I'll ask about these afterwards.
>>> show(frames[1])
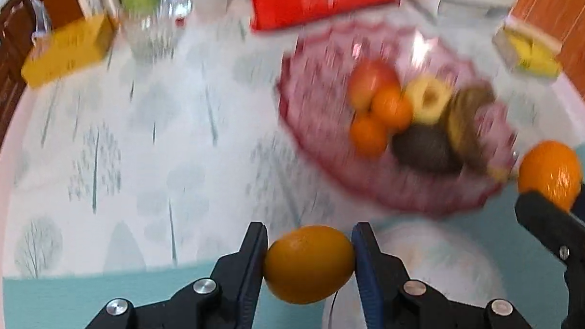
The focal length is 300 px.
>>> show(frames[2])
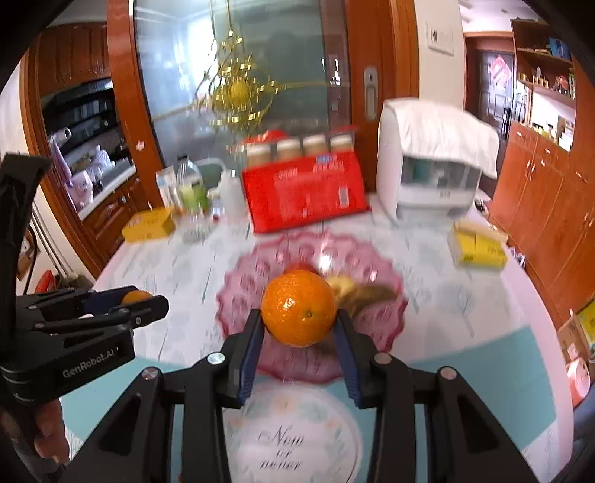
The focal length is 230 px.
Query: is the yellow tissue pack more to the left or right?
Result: right
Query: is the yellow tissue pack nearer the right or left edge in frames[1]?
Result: left
